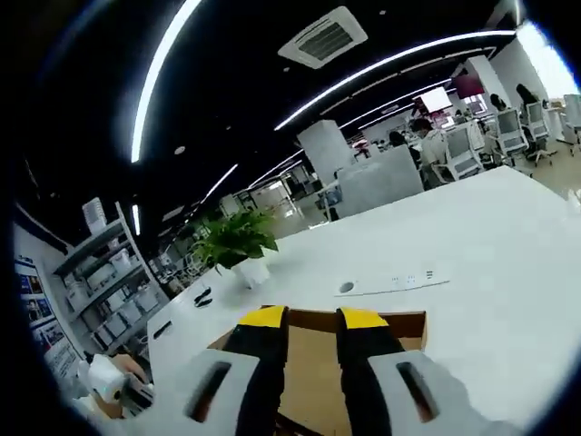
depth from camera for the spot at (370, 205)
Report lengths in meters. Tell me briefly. The spot at (370, 205) appears at a camera distance of 1.009 meters.
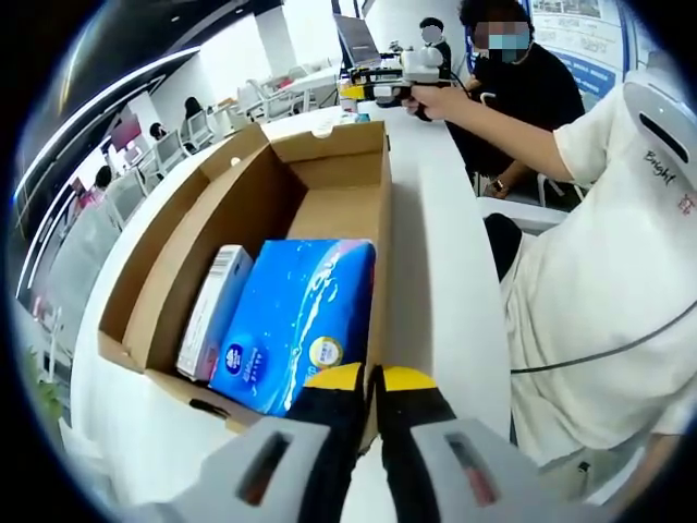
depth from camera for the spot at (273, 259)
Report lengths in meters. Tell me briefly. The spot at (273, 259) appears at a camera distance of 0.173 meters.
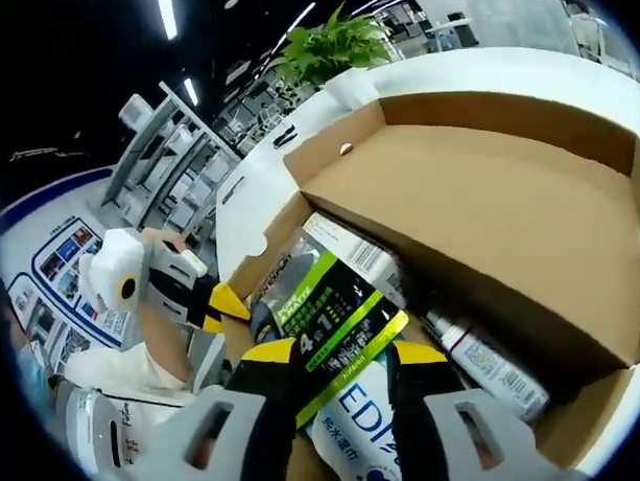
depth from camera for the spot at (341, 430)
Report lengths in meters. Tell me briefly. The spot at (341, 430) appears at a camera distance of 0.090 meters.
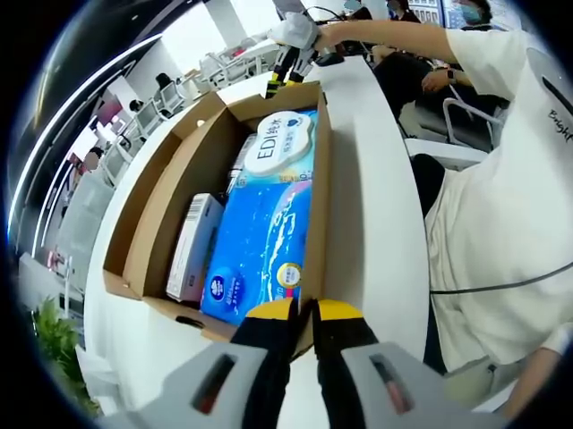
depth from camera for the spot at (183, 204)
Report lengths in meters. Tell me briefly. The spot at (183, 204) appears at a camera distance of 0.182 meters.
